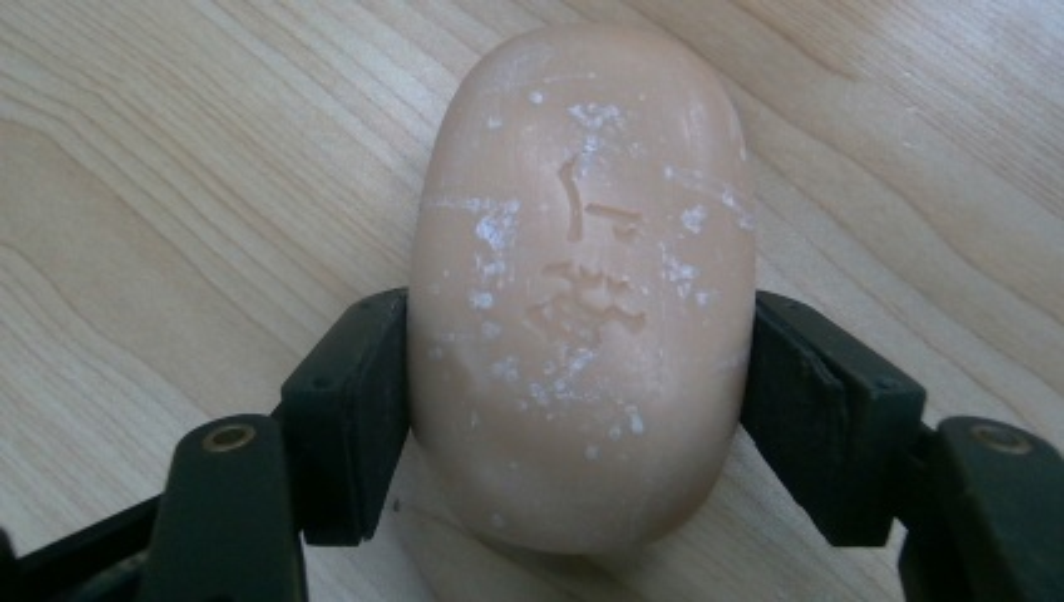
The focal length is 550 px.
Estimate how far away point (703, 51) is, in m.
0.117
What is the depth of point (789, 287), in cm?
10.9
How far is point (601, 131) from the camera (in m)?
0.076
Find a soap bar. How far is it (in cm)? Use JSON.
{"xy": [580, 317], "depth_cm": 7.1}
